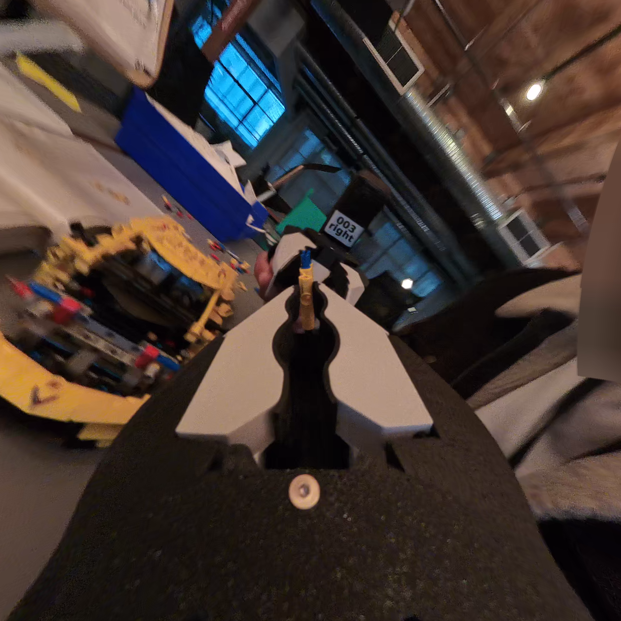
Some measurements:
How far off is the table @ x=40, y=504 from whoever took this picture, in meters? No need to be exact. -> 0.11 m.
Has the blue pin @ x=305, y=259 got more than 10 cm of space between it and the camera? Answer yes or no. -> Yes.
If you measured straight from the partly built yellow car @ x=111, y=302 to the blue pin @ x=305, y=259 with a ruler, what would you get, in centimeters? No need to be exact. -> 13 cm.
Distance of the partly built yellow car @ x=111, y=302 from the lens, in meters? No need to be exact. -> 0.17 m.
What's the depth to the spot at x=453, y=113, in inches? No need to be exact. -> 141 in.
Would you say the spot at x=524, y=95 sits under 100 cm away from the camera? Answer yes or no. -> No.
